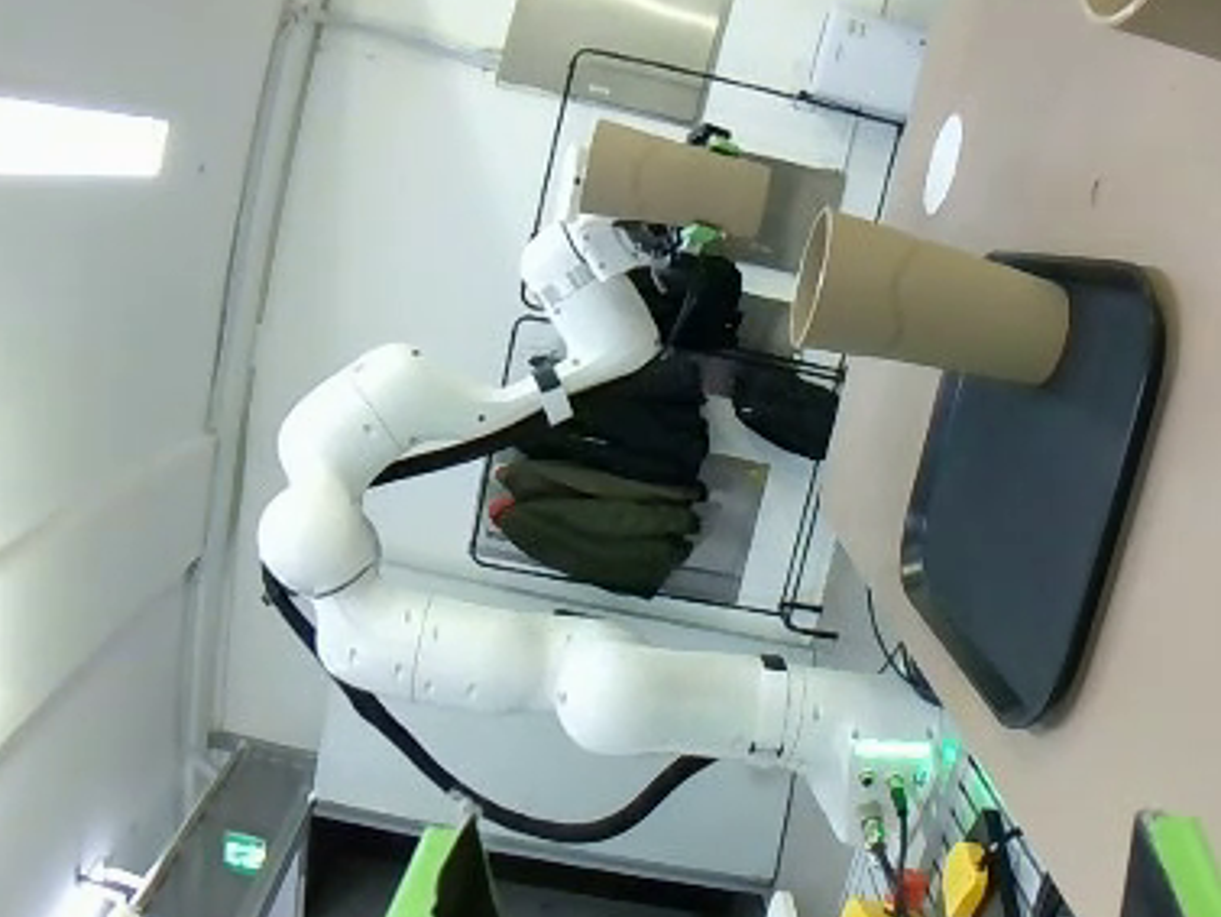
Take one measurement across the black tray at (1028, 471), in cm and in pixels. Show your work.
True size ≈ 26.7 cm
Opposite edges: (966, 675), (1092, 259)
Size in pixels = √((1092 − 966)² + (675 − 259)²) = 435 px
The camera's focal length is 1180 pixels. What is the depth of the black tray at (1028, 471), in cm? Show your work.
Depth = focal length × true size ÷ size in pixels = 1180 × 26.7 ÷ 435 = 72.4 cm
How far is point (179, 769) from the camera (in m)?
4.31
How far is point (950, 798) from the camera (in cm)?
110.3
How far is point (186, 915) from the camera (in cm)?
368.0
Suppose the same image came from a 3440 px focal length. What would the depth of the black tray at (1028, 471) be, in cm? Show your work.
Depth = focal length × true size ÷ size in pixels = 3440 × 26.7 ÷ 435 = 211.1 cm
